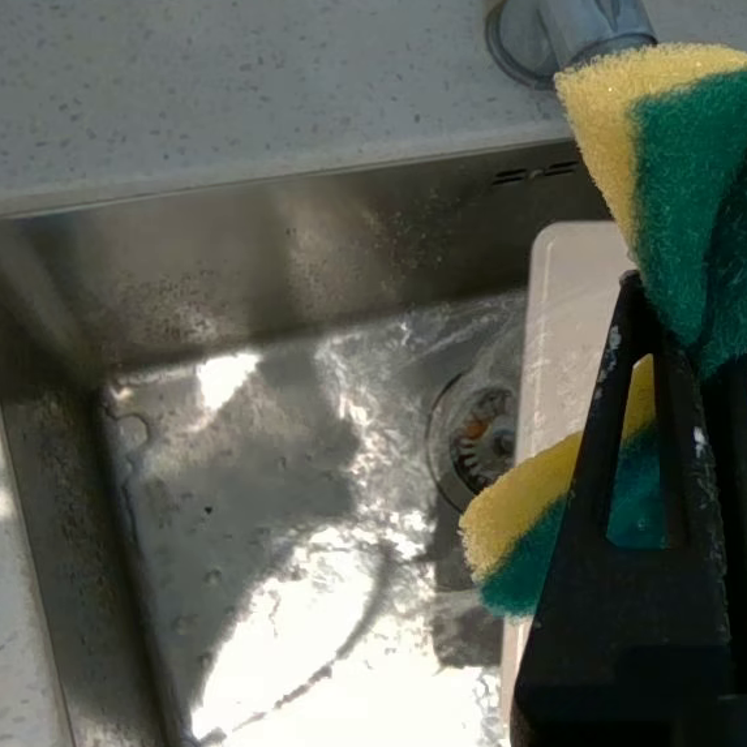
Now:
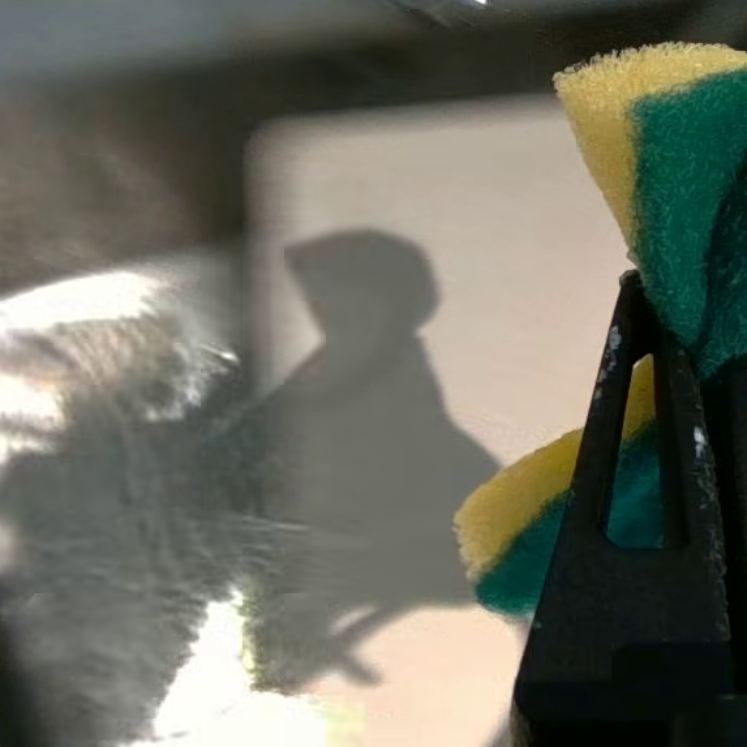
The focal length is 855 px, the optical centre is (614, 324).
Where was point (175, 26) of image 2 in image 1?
[404, 136]
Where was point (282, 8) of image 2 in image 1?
[492, 121]
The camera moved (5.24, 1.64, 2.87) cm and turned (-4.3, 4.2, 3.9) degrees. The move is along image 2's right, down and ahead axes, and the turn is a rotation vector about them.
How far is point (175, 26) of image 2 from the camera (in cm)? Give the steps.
Match in image 1: (404, 136)
Lens distortion: small
Without the rotation = (404, 136) rotated by (4.3, -4.2, -3.9) degrees = (316, 80)
Disparity in x = 316 - 175 = 141 px
Pixels from centre = 316 - 614 = -298 px
Depth = (focal length · move right - pixels from centre · move ahead) / disparity = (855 · 5.24 - (-298) · 2.87) / 141 = (4480.2 - (-855.26)) / 141 = 5335.46 / 141 = 37.8 cm
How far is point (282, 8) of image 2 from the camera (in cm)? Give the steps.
Match in image 1: (492, 121)
Lens distortion: small
Without the rotation = (492, 121) rotated by (4.3, -4.2, -3.9) degrees = (408, 60)
Disparity in x = 408 - 282 = 126 px
Pixels from centre = 408 - 614 = -206 px
Depth = (focal length · move right - pixels from centre · move ahead) / disparity = (855 · 5.24 - (-206) · 2.87) / 126 = (4480.2 - (-591.22)) / 126 = 5071.42 / 126 = 40.2 cm
